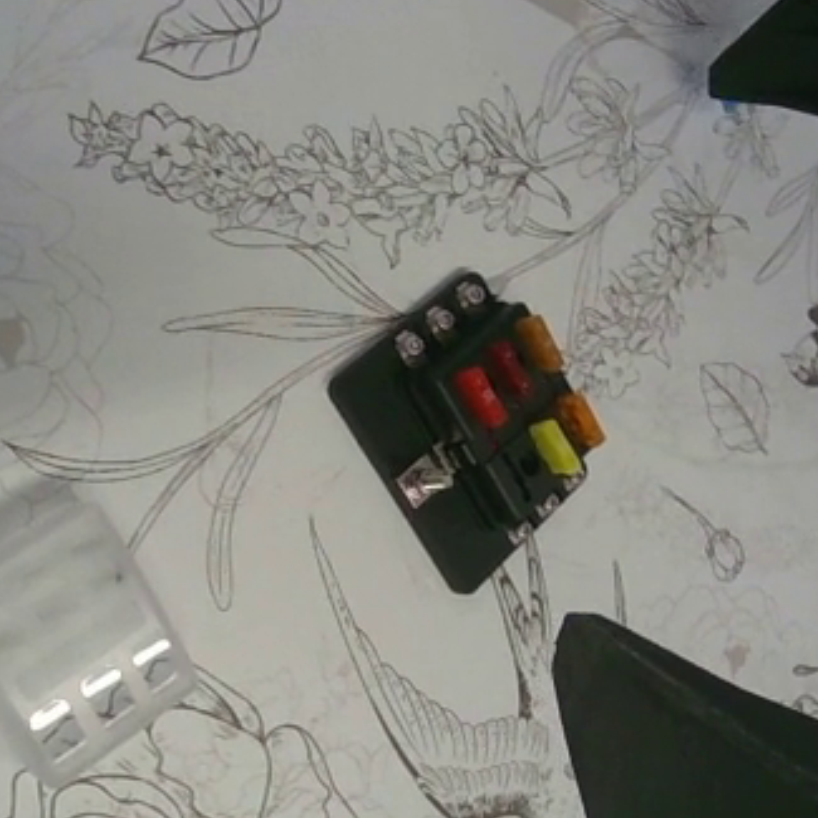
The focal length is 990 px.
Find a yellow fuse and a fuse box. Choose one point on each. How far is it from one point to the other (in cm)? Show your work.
Yellow fuse: pixel (547, 434), depth ~ 30.9 cm
Fuse box: pixel (469, 421), depth ~ 30.4 cm
Offset in the image plane ~ 2.6 cm
Depth offset = 30.9 - 30.4 = 0.5 cm
Total distance = sqrt(offset in the image plane**2 + depth offset**2) = sqrt(2.6**2 + 0.5**2) = 2.6 cm
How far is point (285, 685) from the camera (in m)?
0.298
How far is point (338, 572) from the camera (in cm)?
30.6
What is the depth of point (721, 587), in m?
0.388
